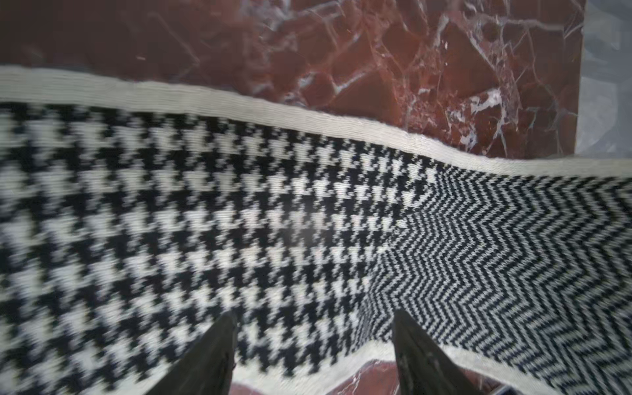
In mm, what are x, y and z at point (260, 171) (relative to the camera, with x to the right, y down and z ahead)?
(-41, -17, 165)

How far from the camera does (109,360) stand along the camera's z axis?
0.141 meters

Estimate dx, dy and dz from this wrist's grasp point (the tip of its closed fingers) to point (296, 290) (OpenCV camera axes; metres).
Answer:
(-0.015, 0.022, 0.087)

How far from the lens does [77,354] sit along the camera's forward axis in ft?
0.440

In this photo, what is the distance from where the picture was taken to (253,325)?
17.2 centimetres

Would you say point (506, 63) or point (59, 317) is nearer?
point (59, 317)

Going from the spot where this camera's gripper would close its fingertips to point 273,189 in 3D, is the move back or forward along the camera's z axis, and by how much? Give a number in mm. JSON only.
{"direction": "forward", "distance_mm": 74}

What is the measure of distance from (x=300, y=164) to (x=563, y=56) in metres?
0.377

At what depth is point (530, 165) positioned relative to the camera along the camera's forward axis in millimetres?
188

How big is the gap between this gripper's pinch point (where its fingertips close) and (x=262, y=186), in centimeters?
9.9

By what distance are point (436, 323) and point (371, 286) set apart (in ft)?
0.188

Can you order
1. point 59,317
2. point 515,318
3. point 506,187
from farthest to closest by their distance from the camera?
point 506,187 > point 515,318 > point 59,317

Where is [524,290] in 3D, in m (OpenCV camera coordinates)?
(0.154, 0.065, 0.163)

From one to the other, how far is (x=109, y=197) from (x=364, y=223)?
0.600ft

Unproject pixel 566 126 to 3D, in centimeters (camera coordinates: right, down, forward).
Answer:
(34.6, -9.0, 30.4)

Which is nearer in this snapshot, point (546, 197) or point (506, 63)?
point (546, 197)

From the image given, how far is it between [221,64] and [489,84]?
0.902 feet

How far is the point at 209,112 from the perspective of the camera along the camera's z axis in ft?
0.489

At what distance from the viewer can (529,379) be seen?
149 millimetres

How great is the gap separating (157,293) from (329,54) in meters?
0.206

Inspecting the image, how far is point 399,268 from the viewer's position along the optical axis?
8.16 inches

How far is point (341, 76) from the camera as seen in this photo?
0.183 meters

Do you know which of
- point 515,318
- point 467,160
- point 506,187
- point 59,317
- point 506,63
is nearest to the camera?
point 59,317

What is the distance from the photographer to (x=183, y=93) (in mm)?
144

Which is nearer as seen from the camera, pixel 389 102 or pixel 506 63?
pixel 389 102

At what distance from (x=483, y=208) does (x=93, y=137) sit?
0.943 feet

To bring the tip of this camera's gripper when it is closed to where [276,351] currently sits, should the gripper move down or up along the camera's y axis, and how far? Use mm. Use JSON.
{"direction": "down", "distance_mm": 69}
